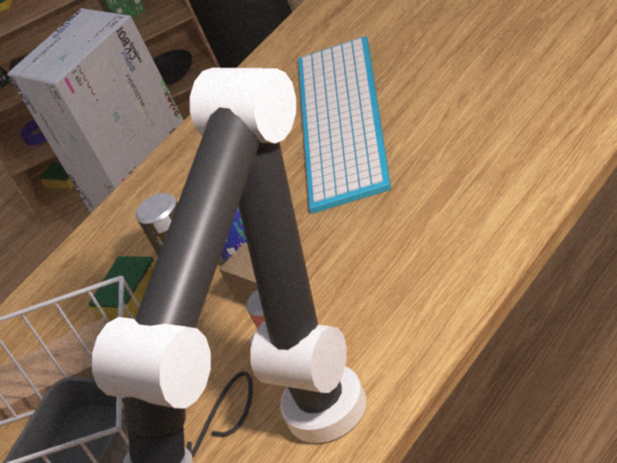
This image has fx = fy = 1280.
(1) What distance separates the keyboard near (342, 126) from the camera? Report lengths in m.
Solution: 2.10
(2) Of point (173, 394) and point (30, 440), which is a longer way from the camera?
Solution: point (30, 440)
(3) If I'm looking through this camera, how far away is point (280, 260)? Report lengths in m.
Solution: 1.51
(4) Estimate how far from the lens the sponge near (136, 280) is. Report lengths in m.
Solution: 1.95
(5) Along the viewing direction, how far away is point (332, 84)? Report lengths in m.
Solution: 2.20
